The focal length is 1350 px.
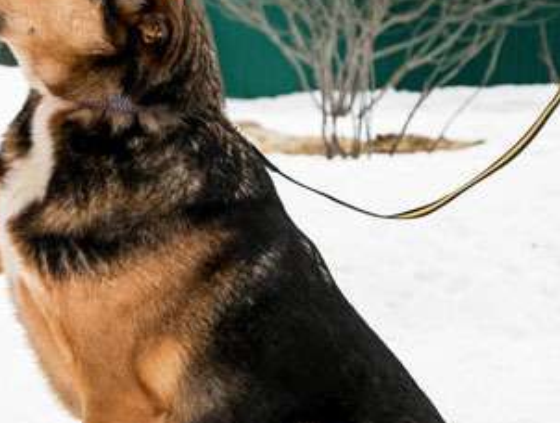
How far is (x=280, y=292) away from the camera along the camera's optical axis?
3.07 meters

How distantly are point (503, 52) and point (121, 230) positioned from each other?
612 inches

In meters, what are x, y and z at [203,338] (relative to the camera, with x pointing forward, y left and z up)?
(3.00, 0.17, -0.28)

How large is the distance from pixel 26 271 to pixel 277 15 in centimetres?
1464

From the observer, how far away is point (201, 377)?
9.82 feet

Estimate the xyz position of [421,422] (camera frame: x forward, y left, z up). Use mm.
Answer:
(3072, -322, -477)

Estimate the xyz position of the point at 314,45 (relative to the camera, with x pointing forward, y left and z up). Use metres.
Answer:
(13.61, -0.33, 1.64)

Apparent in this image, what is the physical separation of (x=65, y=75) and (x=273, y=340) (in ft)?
2.49

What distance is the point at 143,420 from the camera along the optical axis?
2.91 m

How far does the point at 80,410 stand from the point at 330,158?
7.40 m

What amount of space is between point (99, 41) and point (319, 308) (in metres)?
0.78

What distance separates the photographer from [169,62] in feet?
10.0

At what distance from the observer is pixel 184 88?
310 centimetres

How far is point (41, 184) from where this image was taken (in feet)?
9.84

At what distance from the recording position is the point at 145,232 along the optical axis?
2.98 metres

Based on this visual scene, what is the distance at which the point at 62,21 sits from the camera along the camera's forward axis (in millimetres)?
3013

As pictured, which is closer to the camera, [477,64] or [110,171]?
[110,171]

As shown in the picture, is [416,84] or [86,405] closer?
[86,405]

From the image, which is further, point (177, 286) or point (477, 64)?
point (477, 64)

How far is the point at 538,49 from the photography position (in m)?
18.0

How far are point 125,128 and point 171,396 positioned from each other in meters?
0.61
